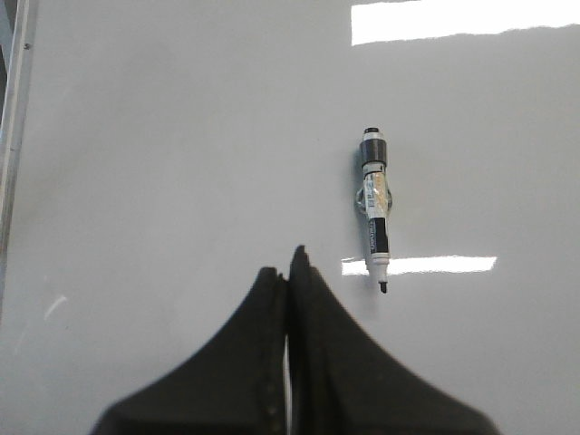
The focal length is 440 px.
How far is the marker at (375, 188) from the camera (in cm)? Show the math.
Physical size: about 13.6 cm
Edges: (372, 127), (381, 291)
Apparent size = sqrt((381 - 372)^2 + (291 - 127)^2) = 164 px
Distance from the camera = focal length * physical size / apparent size = 440 * 13.6 / 164 = 36.5 cm
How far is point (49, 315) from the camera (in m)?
0.379
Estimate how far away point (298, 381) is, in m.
0.094
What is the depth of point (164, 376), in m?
0.068
